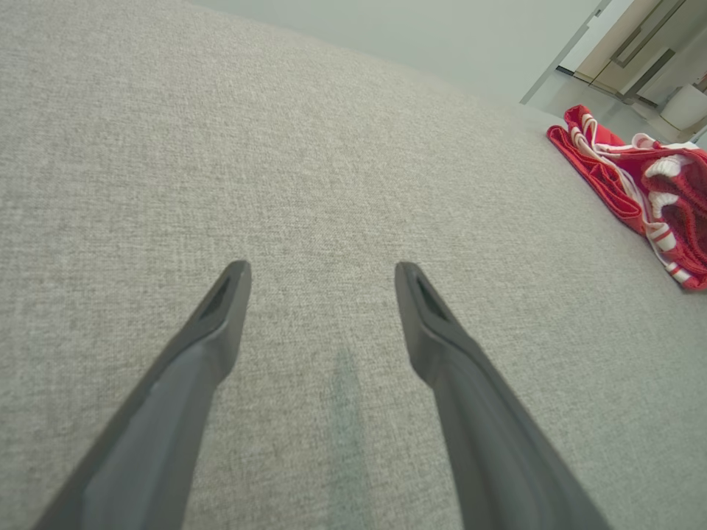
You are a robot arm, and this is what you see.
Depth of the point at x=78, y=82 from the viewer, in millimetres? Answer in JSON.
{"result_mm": 137}
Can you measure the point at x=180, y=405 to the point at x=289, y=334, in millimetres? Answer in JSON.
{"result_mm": 59}
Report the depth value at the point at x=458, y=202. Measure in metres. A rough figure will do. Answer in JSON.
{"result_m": 0.21}
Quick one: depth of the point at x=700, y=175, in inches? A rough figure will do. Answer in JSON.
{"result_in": 12}
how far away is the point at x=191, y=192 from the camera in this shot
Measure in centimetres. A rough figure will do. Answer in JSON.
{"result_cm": 13}
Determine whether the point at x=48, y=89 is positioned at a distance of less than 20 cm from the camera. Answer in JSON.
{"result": true}
